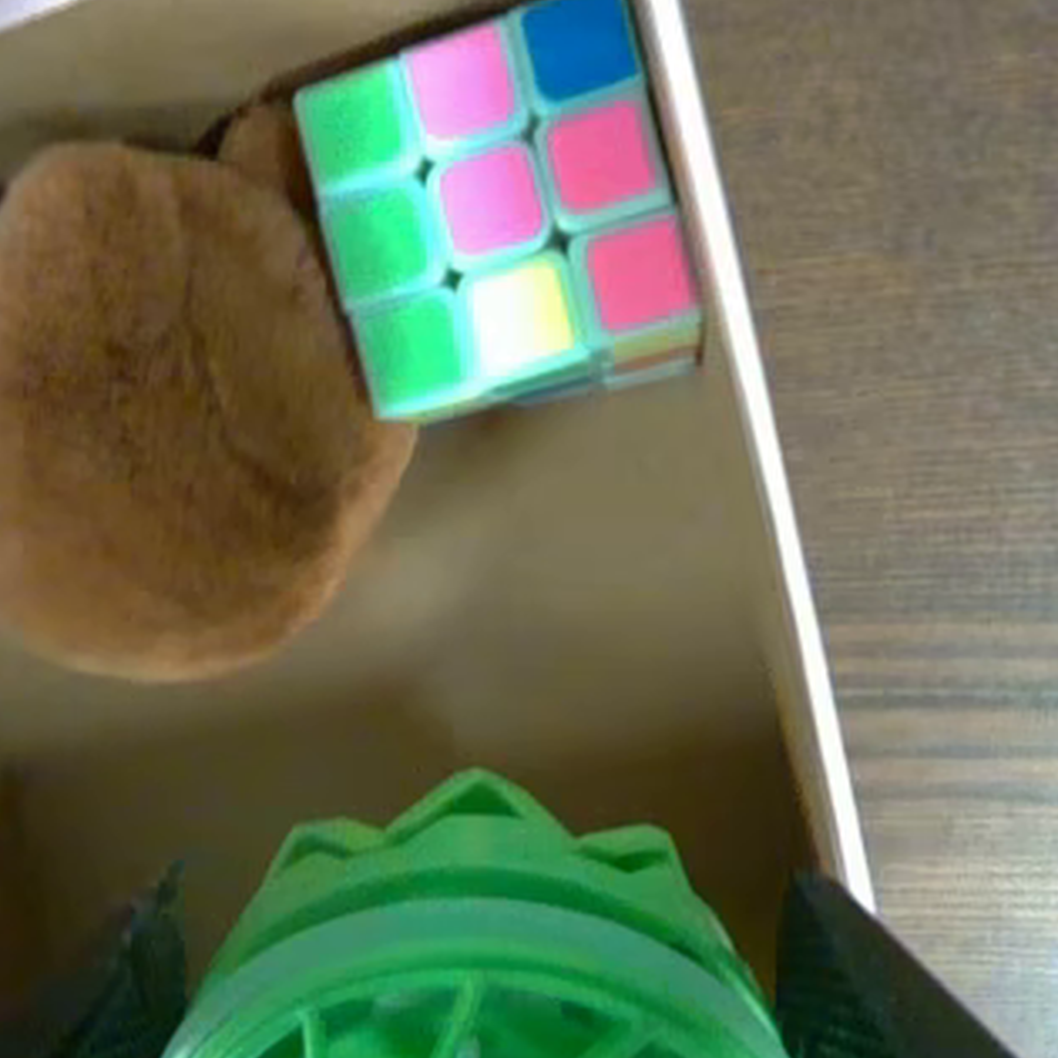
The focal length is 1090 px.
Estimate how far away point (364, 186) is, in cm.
18.2
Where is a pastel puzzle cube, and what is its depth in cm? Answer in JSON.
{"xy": [502, 230], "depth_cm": 17.7}
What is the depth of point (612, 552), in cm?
23.3
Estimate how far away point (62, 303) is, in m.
0.157
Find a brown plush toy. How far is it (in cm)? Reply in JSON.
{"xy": [105, 461], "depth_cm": 16.4}
